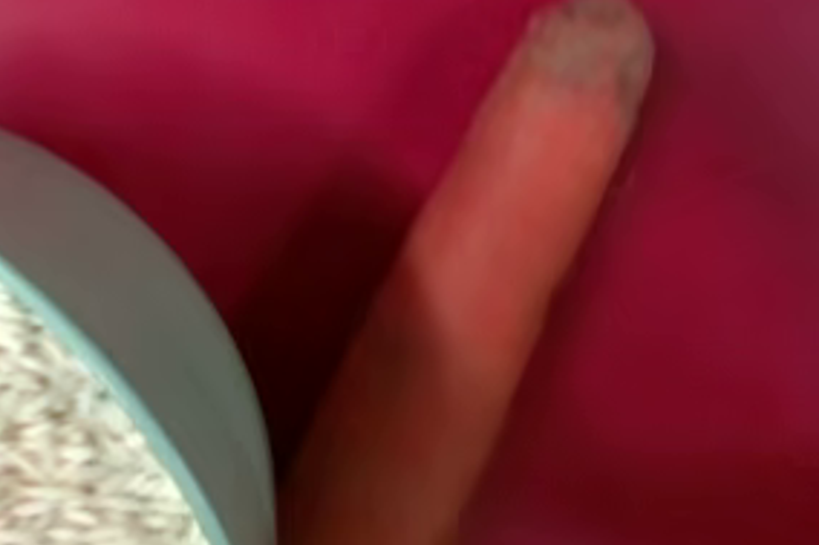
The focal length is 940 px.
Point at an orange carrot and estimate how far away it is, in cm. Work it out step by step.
Position in the image: (425, 387)
Edge pixels: (378, 297), (528, 356)
Apparent size = √((528 − 378)² + (356 − 297)²) = 161 px
Real size ≈ 2.2 cm
Depth = focal length × real size / apparent size = 940 × 2.2 / 161 = 12.8 cm
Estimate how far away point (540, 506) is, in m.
0.154
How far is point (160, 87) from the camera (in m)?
0.132
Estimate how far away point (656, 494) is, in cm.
15.4
